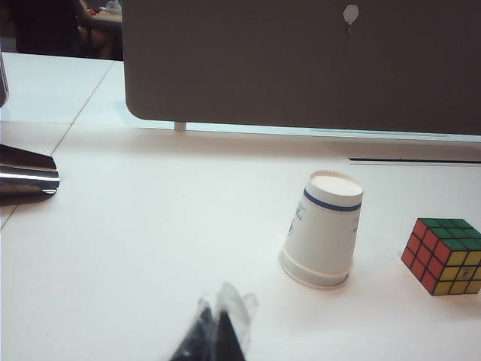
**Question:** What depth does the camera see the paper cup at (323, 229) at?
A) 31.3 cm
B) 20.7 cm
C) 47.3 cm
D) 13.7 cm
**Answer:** A

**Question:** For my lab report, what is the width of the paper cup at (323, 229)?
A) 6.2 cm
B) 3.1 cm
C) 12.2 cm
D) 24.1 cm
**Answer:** A

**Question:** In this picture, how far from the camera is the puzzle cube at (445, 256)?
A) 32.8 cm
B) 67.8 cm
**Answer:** A

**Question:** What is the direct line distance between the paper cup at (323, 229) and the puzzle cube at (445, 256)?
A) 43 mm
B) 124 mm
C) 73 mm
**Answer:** B

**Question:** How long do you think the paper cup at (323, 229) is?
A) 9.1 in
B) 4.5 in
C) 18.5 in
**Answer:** B

